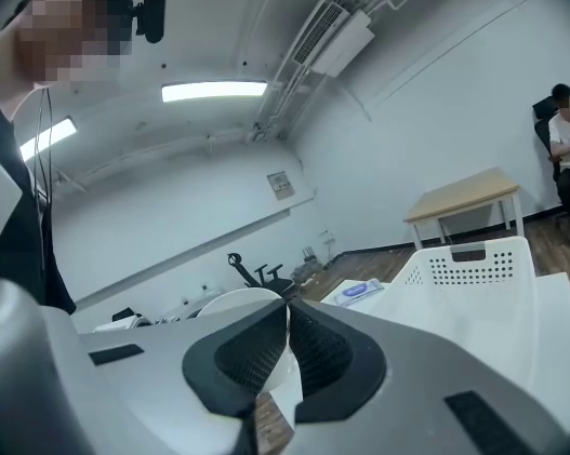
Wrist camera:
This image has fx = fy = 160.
- Measure how much further back point (196, 120) is relative to point (367, 87).
(A) 0.44m (B) 0.78m
- (A) 0.44m
- 4.3m: is point (367, 240) farther than that from the camera?
(A) No (B) Yes
- (A) No
- How far into the scene is point (177, 93), counting from the camera?
(A) 2.22m (B) 1.19m
- (B) 1.19m
- What is the depth value of point (162, 305)?
(A) 2.09m (B) 1.30m
- (A) 2.09m
- distance from camera to point (135, 204)?
(A) 2.10m (B) 0.64m (C) 1.17m
- (A) 2.10m
- the depth at point (176, 224)?
(A) 2.35m (B) 1.63m
- (A) 2.35m
